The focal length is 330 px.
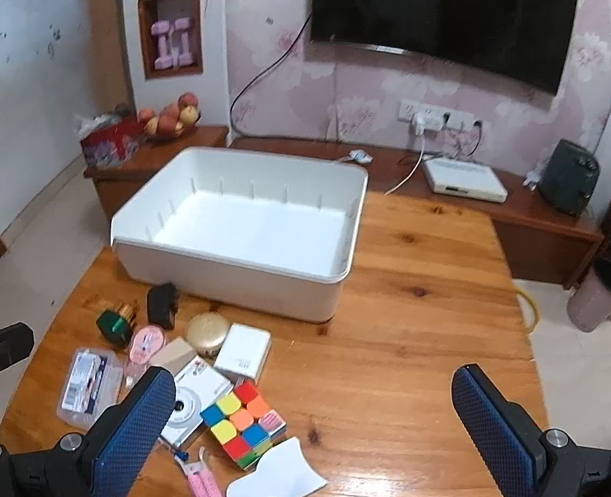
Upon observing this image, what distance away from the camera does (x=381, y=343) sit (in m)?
0.359

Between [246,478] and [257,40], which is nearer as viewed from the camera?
[246,478]

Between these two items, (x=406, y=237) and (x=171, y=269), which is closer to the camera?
(x=171, y=269)

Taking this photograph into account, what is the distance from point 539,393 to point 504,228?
99.5 centimetres

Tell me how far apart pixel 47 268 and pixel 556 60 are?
2.489 m

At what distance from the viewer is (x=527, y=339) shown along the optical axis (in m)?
0.361

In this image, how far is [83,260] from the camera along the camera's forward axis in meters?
1.340

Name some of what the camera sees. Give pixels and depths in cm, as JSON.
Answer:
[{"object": "wooden desk", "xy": [418, 323], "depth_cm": 38.2}]

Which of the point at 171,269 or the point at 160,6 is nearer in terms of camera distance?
the point at 171,269

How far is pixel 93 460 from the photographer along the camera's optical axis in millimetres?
55

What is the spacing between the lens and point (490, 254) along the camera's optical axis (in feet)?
1.586

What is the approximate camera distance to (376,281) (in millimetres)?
432

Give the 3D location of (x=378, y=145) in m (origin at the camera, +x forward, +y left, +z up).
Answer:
(1.398, -0.321, 0.460)

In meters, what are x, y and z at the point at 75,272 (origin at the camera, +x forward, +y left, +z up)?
(1.283, 1.082, -0.093)

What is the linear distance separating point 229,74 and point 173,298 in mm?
1199

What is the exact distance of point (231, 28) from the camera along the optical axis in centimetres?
111.1

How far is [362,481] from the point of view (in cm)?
24.4

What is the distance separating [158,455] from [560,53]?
1664 millimetres
